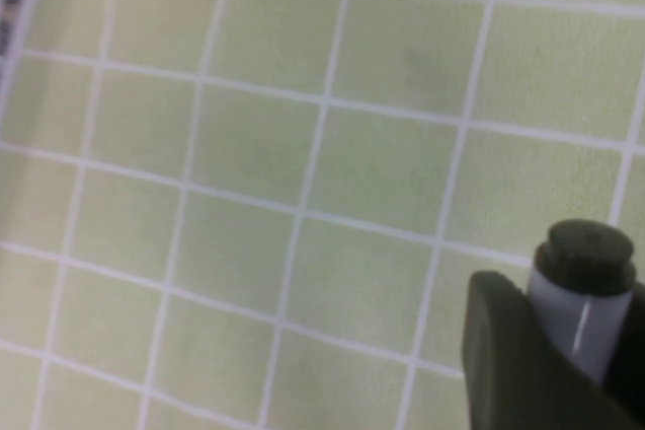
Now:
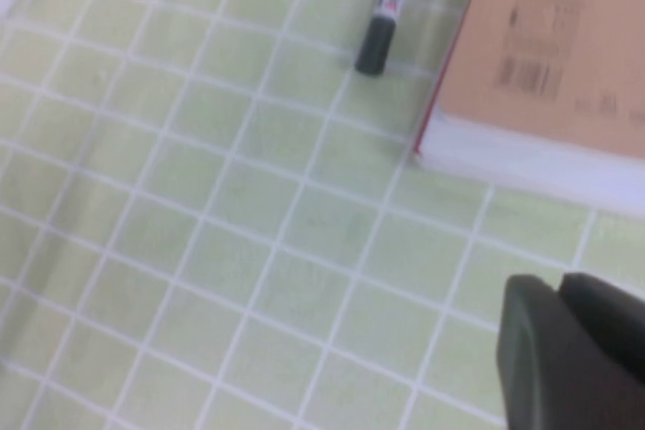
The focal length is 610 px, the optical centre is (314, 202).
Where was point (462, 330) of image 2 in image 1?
out of view
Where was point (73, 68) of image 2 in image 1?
out of view
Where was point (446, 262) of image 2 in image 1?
out of view
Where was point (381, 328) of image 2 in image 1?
out of view
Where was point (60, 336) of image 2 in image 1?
out of view
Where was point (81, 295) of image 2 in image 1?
out of view
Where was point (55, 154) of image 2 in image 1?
out of view
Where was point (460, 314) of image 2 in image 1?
out of view
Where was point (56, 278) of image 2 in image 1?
out of view
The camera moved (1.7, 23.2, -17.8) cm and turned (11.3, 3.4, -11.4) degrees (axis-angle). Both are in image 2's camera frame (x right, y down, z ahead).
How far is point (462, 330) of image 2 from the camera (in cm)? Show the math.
In image 1: out of view, so can't triangulate
Depth by eye ≈ 29.5 cm
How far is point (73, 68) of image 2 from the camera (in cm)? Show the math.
In image 1: out of view, so can't triangulate
Depth by eye ≈ 39.5 cm
